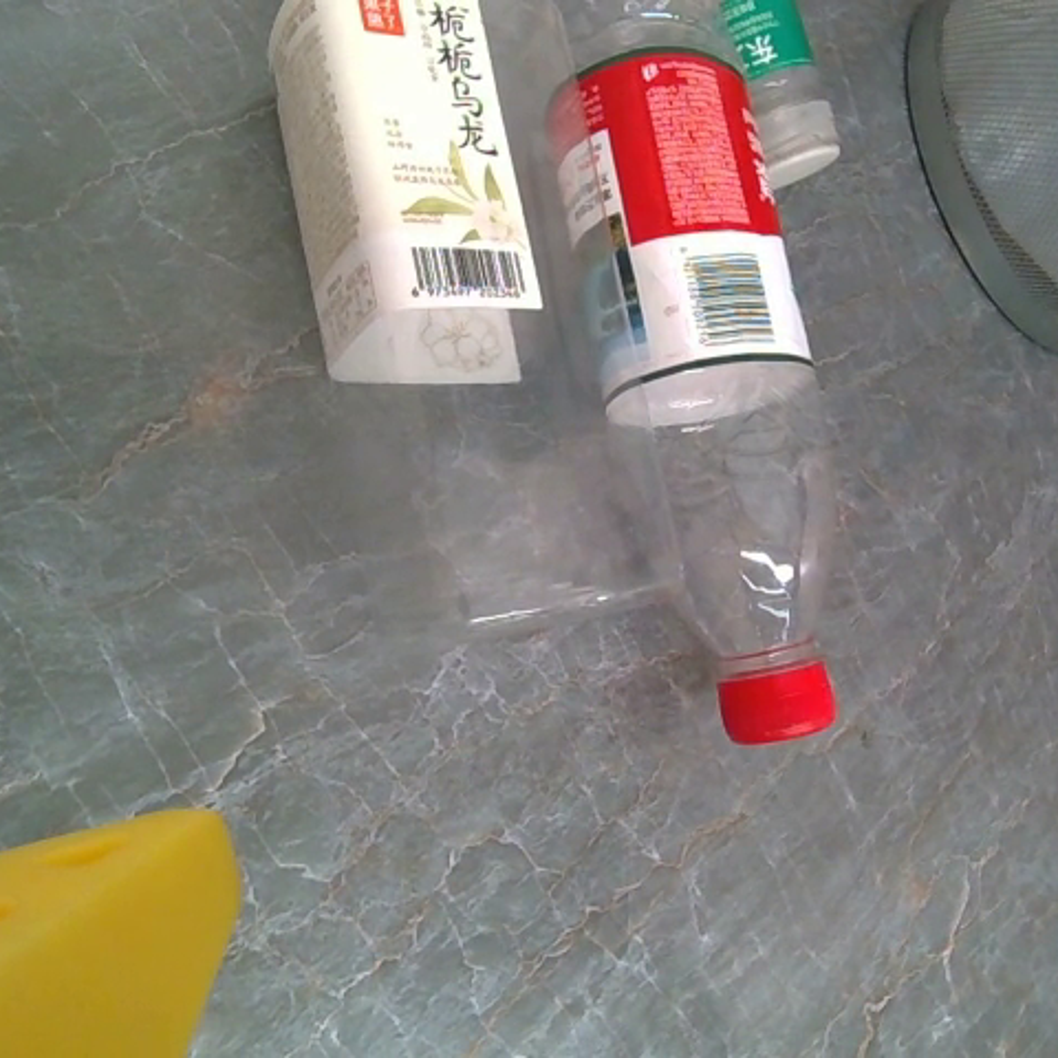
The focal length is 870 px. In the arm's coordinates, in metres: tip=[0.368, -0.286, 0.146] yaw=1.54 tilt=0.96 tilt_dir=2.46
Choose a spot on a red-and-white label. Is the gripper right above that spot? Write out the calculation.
Red-and-white label: at (675, 144)
Spot straight below the gripper: (281, 808)
Error right in the picture ≈ 0.069 m
Error up in the picture ≈ 0.170 m
Picture right, in the arm's axes = (cos(yaw), sin(yaw)) = (cos(1.54), sin(1.54)) = (0.031, 1.000)
Picture up, in the arm's axes = (-sin(yaw), cos(yaw)) = (-1.000, 0.031)
Move = error right × picture right + error up × picture up = 0.069 × (0.031, 1.000) + 0.170 × (-1.000, 0.031) = (-0.168, 0.074) m
New position = tip + move = (0.368, -0.286) + (-0.168, 0.074) = (0.200, -0.212) m
Length of the move = √((-0.168)² + 0.074²) = 0.184 m
Lined up (within 0.02 m)? 0.184 ≥ 0.02, so no
